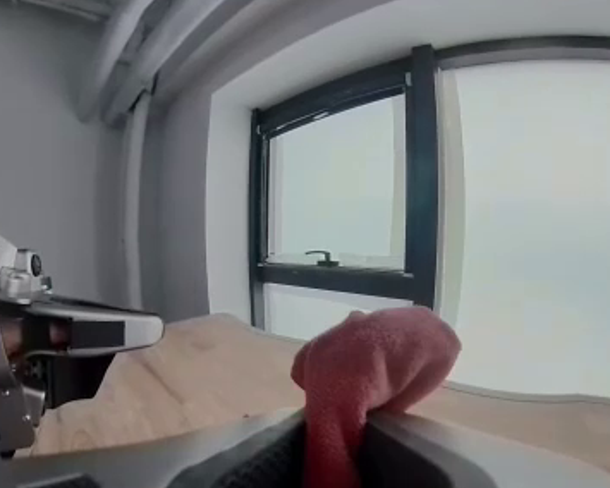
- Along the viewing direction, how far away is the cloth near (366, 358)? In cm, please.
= 8.9
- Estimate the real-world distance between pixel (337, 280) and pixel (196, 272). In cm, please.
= 71.1
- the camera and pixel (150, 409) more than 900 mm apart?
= No
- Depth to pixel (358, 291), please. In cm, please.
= 101.6
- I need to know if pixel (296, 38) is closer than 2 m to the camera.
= Yes
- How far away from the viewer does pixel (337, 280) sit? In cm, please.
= 108.5
